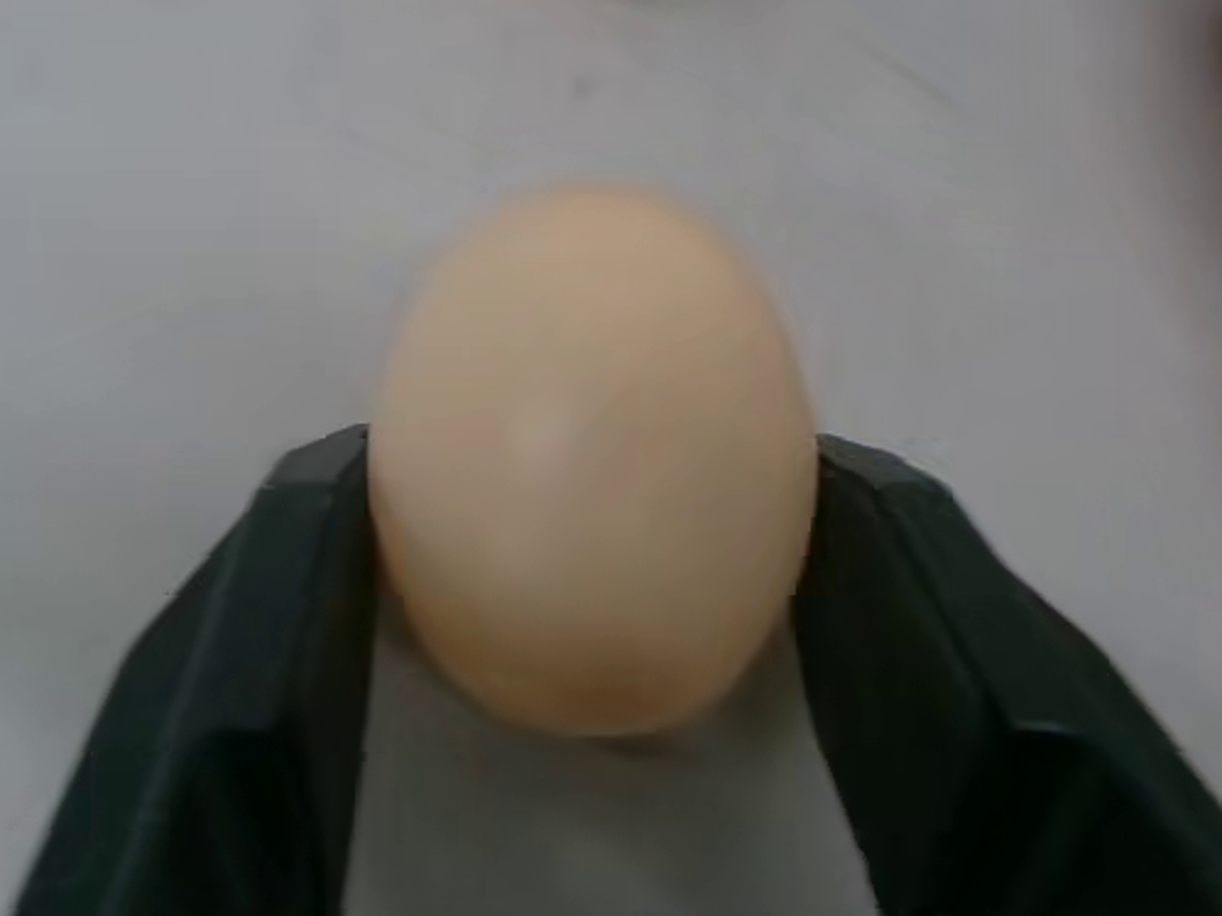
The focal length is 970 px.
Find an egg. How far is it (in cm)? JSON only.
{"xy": [593, 424], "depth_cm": 7.2}
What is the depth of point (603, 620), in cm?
7.3
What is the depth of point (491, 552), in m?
0.074
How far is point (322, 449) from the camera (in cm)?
9.1
